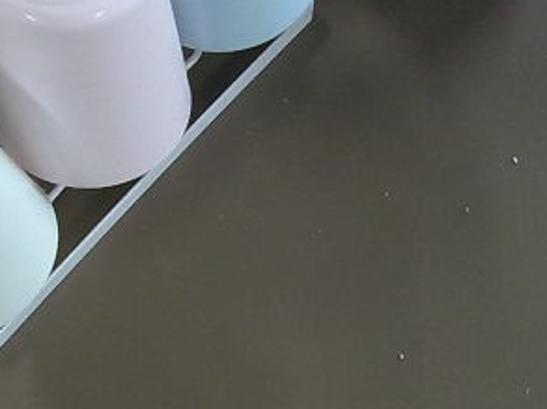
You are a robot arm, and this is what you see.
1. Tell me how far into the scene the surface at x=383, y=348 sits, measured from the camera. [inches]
15.5 inches
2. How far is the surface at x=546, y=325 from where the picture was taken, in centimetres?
39.9 centimetres
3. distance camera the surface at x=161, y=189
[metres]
0.413 metres
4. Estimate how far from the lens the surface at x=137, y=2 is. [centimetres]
26.9 centimetres
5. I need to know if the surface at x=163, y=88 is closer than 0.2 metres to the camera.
no
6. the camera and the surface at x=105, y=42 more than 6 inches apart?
yes
